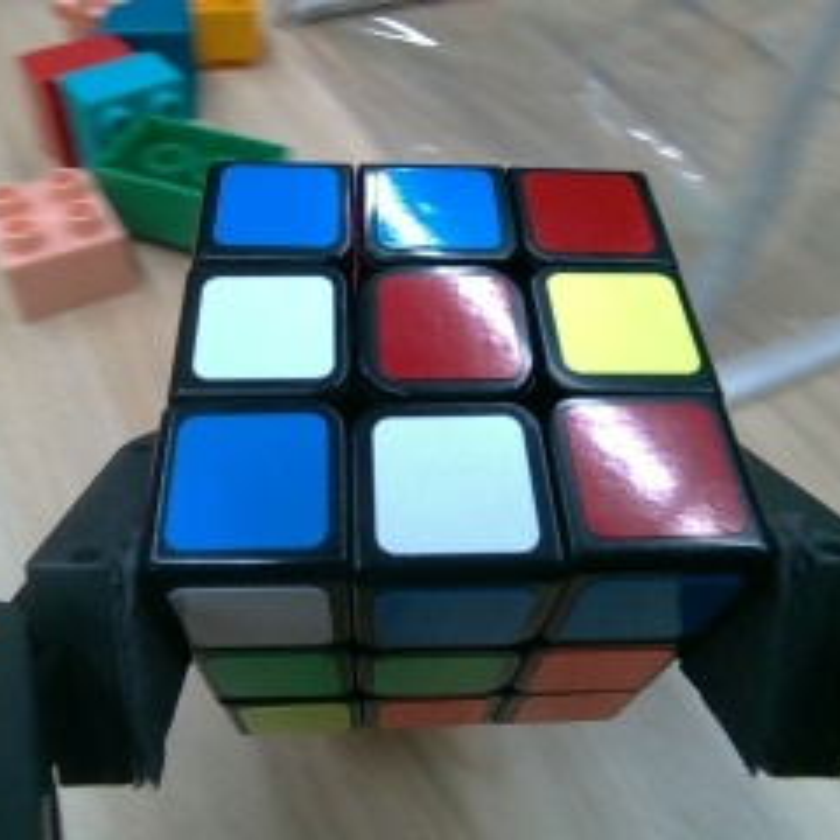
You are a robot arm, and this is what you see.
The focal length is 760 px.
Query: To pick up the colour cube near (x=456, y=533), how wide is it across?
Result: 5.6 cm.
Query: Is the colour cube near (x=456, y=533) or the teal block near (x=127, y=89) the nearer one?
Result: The colour cube.
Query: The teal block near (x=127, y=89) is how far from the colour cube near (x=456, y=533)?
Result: 20.5 cm.
